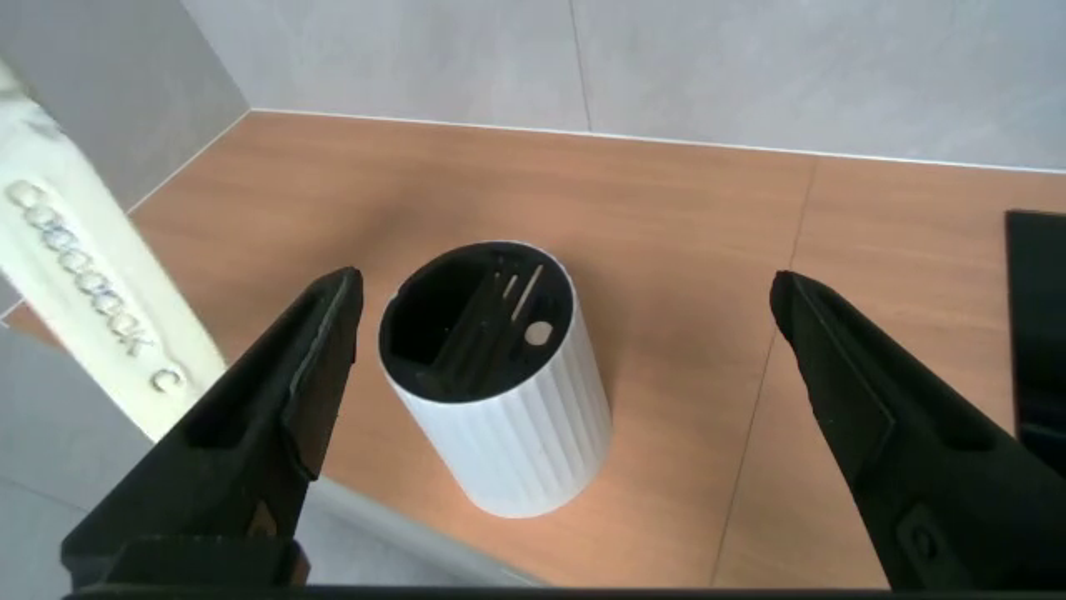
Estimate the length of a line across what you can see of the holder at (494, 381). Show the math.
Actual size: about 24.4 cm
Endpoints: (455, 248), (535, 515)
Size in pixels = sqrt((535 - 455)^2 + (515 - 248)^2) = 279 px
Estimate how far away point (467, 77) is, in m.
0.841
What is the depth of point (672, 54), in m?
0.668
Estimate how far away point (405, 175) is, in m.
0.902
